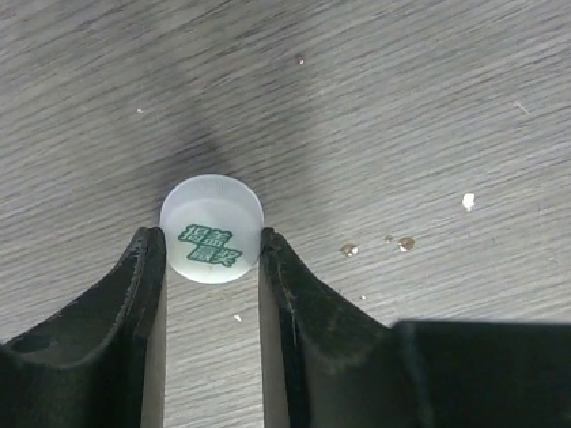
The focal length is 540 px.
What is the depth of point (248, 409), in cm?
20.0
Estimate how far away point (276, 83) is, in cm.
13.6
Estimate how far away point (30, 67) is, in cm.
13.5
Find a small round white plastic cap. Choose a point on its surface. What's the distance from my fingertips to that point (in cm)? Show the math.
Where the fingertips would meet: at (213, 245), depth ≈ 14.9 cm
Small round white plastic cap: at (211, 214), depth ≈ 14.4 cm
Forward = object depth - fingertip depth = 14.4 - 14.9 = -0.5 cm
Right of the fingertips ≈ 0.0 cm
Down from the fingertips ≈ -0.9 cm
Straight-line distance = √(forward² + right² + down²) = √((-0.5)² + 0.0² + (-0.9)²) = 1.0 cm
